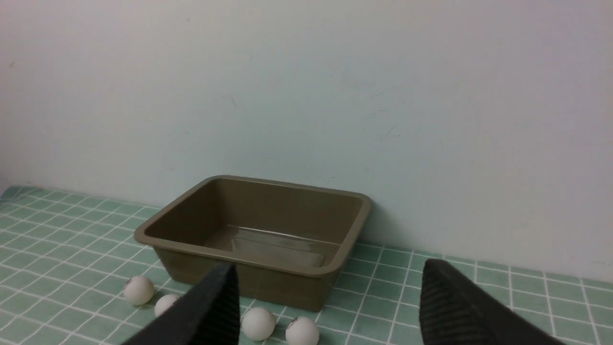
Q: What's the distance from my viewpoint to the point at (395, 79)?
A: about 59.1 cm
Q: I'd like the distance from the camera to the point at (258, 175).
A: about 72.8 cm
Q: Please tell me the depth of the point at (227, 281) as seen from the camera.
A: about 10.4 cm
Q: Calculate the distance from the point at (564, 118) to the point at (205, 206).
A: about 52.5 cm
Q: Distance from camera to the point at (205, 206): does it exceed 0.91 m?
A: no
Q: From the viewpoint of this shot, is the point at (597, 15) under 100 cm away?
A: yes
